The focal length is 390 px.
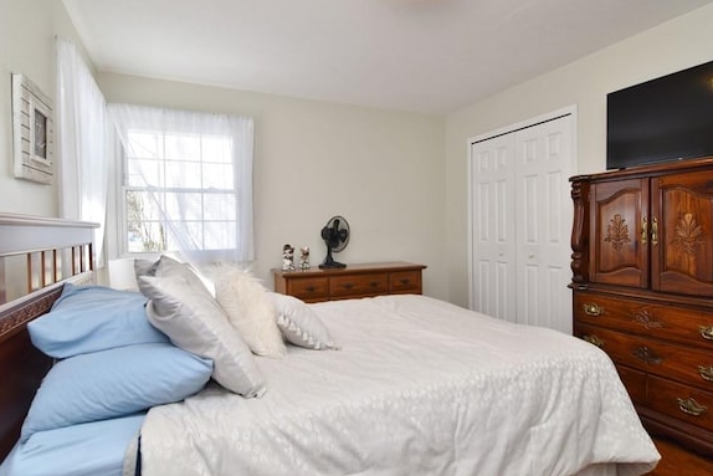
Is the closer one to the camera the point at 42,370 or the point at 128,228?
the point at 42,370

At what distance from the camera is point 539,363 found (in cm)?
145

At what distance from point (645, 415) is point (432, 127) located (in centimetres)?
343

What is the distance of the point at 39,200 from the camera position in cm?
188

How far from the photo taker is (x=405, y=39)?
269 centimetres

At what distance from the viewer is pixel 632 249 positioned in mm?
2309

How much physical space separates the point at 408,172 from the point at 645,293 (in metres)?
2.74

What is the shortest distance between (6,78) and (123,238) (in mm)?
2010

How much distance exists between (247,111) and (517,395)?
3.40 meters

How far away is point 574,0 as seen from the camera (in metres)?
2.23

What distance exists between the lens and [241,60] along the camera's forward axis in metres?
3.07

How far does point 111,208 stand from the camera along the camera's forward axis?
10.9 feet

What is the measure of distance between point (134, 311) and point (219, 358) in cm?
36

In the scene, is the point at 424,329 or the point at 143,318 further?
the point at 424,329

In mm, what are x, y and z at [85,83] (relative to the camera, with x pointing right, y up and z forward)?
(-1637, 931, 2419)

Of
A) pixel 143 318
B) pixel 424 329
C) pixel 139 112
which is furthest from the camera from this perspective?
pixel 139 112

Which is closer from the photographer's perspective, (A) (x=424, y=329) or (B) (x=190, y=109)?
(A) (x=424, y=329)

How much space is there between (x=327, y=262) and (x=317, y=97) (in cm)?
166

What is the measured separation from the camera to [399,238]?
14.6 feet

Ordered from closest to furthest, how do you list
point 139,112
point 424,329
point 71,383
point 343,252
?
point 71,383
point 424,329
point 139,112
point 343,252

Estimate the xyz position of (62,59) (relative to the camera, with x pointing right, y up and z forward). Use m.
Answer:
(-1.54, 0.94, 2.11)

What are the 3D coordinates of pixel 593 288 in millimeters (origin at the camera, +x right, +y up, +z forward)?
(1558, -335, 2505)

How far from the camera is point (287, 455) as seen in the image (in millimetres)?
1065
